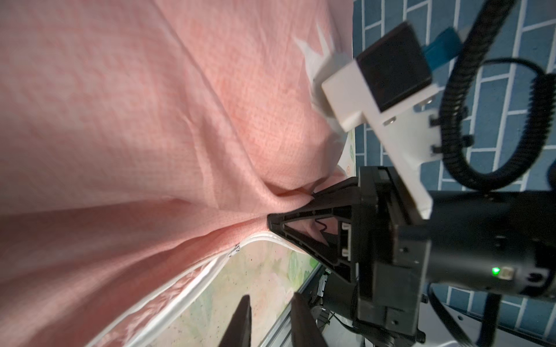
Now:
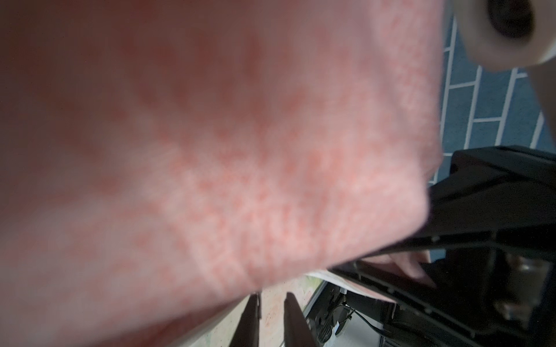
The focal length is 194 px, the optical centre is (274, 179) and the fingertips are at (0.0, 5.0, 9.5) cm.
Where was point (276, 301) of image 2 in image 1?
[262, 295]
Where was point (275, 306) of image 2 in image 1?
[261, 299]
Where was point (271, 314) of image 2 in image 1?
[258, 306]
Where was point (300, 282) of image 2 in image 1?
[282, 282]
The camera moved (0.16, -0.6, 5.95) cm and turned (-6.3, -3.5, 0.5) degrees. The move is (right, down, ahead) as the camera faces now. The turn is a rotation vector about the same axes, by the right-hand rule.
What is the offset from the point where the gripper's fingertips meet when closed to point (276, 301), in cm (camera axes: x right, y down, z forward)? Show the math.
Match in image 1: (262, 295)
Lens distortion: small
Without the rotation = (262, 295) rotated by (6.3, 3.5, -0.5) degrees = (275, 268)
Parallax in y = 268 - 301 = -33 px
Pixels from centre = 268 - 179 = 89 px
Depth = (focal length × move down - pixels from centre × move ahead) / parallax = (194 × (-0.6) - 89 × 5.95) / (-33) = (-116.4 - 529.55) / (-33) = -645.95 / (-33) = 19.6 cm
Right of the camera ≈ 0.2 cm
Down from the camera ≈ 11.6 cm
From the fingertips = (right, down, depth) - fingertips = (0.2, 11.6, 19.6) - (0.0, 5.0, 9.5) = (0.2, 6.6, 10.1) cm
Between the fingers? no
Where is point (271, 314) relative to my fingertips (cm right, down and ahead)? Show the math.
Match in image 1: (258, 306)
Lens distortion: small
Without the rotation = (258, 306) rotated by (6.3, 3.5, -0.5) degrees = (271, 277)
Parallax in y = 277 - 314 = -37 px
Pixels from centre = 277 - 179 = 98 px
Depth = (focal length × move down - pixels from centre × move ahead) / parallax = (194 × (-0.6) - 98 × 5.95) / (-37) = (-116.4 - 583.1) / (-37) = -699.5 / (-37) = 18.9 cm
Right of the camera ≈ -0.3 cm
Down from the camera ≈ 12.3 cm
From the fingertips = (right, down, depth) - fingertips = (-0.3, 12.3, 18.9) - (0.0, 5.0, 9.5) = (-0.3, 7.3, 9.4) cm
Between the fingers? no
